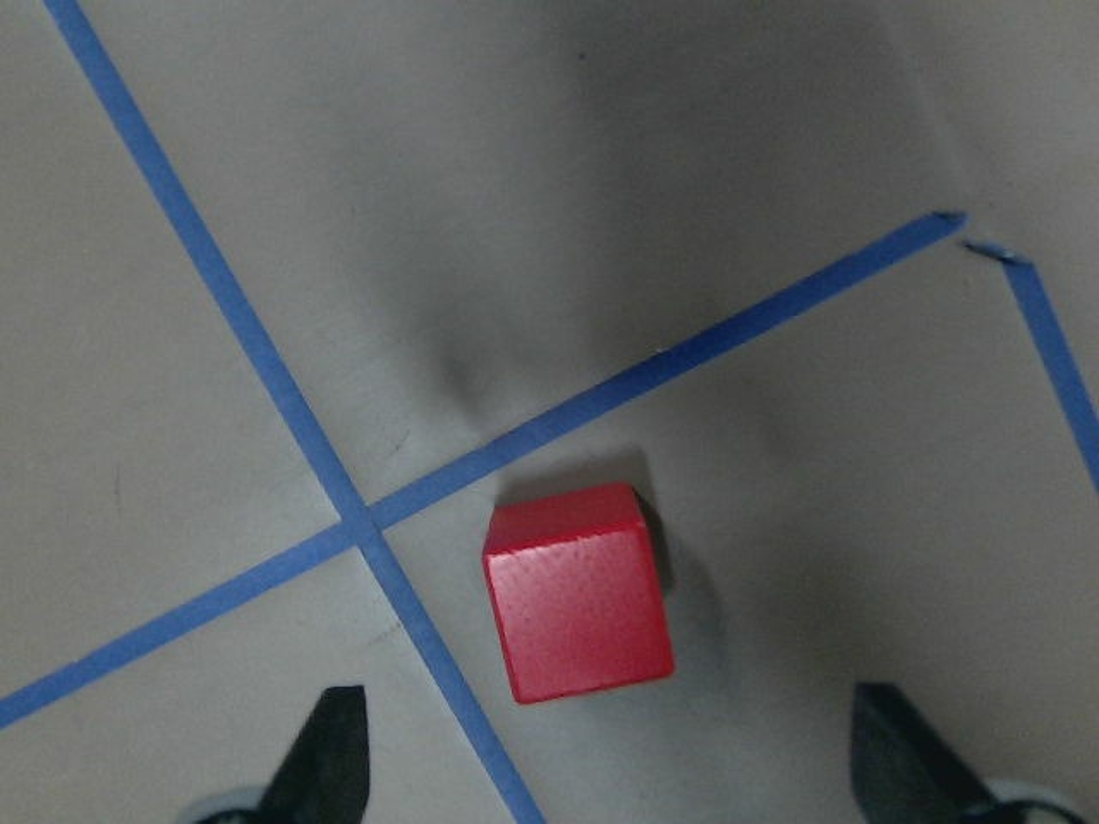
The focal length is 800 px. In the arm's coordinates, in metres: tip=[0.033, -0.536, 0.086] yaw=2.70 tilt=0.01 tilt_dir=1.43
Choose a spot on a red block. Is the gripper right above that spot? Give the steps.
Red block: pixel (570, 567)
Spot straight below the gripper: (598, 587)
Offset right in the picture ≈ -0.007 m
Offset up in the picture ≈ 0.006 m
Picture right, in the arm's axes = (cos(yaw), sin(yaw)) = (cos(2.70), sin(2.70)) = (-0.904, 0.427)
Picture up, in the arm's axes = (-sin(yaw), cos(yaw)) = (-0.427, -0.904)
Move = offset right × picture right + offset up × picture up = -0.007 × (-0.904, 0.427) + 0.006 × (-0.427, -0.904) = (0.004, -0.008) m
Goal = tip + move = (0.033, -0.536) + (0.004, -0.008) = (0.037, -0.544) m
Distance to move = √(0.004² + (-0.008)²) = 0.009 m
Lined up (within 0.02 m)? 0.009 < 0.02, so yes
